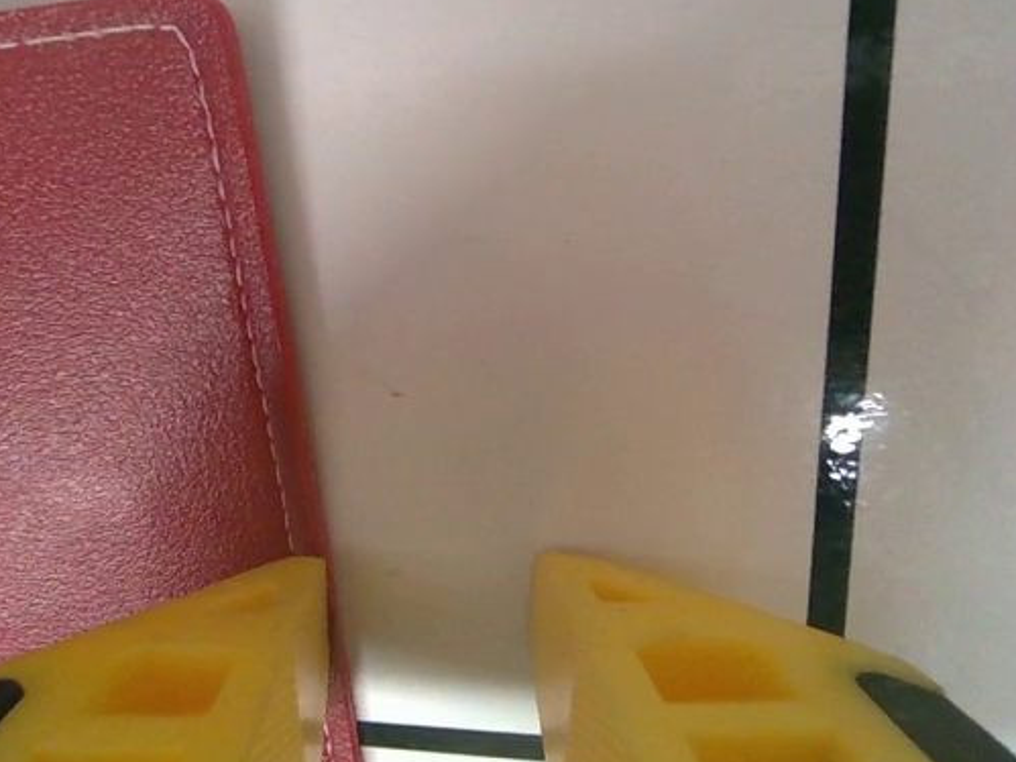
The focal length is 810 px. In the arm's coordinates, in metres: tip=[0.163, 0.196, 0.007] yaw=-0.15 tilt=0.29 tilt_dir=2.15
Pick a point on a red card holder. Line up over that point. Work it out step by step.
Red card holder: at (29, 322)
Where the gripper would land: (433, 595)
Offset right in the picture: about -0.045 m
Offset up in the picture: about 0.033 m
Picture right, in the arm's axes = (cos(yaw), sin(yaw)) = (cos(-0.15), sin(-0.15)) = (0.989, -0.149)
Picture up, in the arm's axes = (-sin(yaw), cos(yaw)) = (0.149, 0.989)
Move = offset right * picture right + offset up * picture up = -0.045 * (0.989, -0.149) + 0.033 * (0.149, 0.989) = (-0.040, 0.039) m
Goal = tip + move = (0.163, 0.196) + (-0.040, 0.039) = (0.123, 0.235) m
Length of the move = sqrt((-0.040)^2 + 0.039^2) = 0.056 m
Lined up before moving (within 0.02 m)? 0.056 >= 0.02, so no
